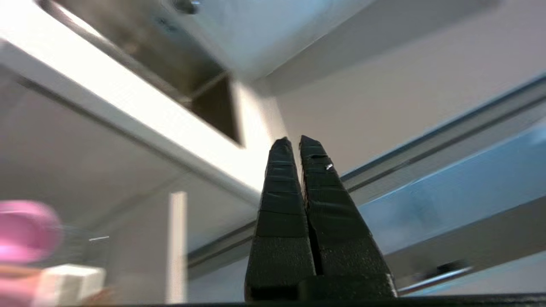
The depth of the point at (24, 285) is 48.1 centimeters.
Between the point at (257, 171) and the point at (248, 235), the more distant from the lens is the point at (248, 235).
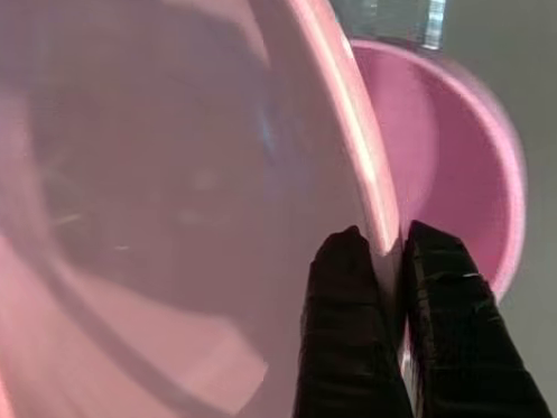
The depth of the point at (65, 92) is 19.0 centimeters.
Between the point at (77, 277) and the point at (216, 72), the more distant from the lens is the point at (77, 277).
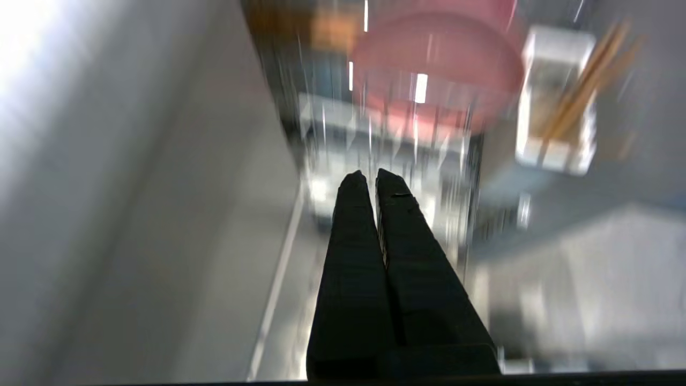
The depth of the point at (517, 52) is 44.3 centimeters.
